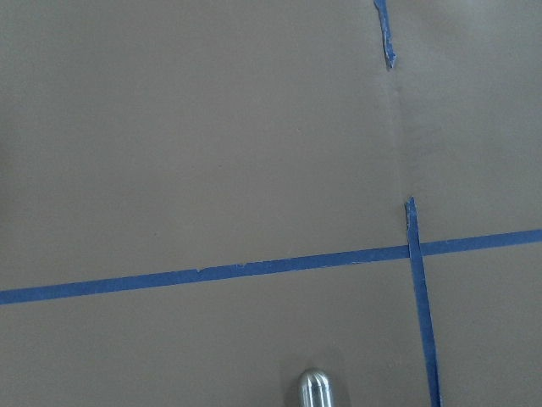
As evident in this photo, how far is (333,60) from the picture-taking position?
31.9 centimetres

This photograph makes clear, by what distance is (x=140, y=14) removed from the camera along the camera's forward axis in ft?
1.034

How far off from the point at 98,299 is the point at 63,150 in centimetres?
11.6

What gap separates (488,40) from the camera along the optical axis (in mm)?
328

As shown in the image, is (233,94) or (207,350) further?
(233,94)

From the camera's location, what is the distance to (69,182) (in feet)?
0.978

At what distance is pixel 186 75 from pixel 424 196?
0.211 metres

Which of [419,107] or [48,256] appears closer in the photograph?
[48,256]

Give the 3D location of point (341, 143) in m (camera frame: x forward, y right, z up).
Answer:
(0.312, 0.056, 0.049)

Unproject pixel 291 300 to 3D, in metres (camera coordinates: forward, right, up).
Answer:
(0.297, 0.015, -0.071)

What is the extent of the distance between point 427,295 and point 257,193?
0.498ft

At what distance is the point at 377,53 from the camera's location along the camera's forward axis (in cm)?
32.1

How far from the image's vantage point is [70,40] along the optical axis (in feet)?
1.018

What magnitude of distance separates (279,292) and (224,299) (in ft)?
0.137

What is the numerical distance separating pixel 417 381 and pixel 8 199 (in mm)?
335

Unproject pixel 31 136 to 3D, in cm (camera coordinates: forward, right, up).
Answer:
(30.0, -18.3, 5.3)

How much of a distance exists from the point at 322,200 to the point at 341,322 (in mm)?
94

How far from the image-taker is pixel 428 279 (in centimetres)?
30.4

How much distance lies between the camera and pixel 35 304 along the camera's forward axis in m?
0.287

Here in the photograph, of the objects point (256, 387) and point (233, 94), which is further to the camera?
point (233, 94)

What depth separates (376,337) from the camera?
0.297 metres
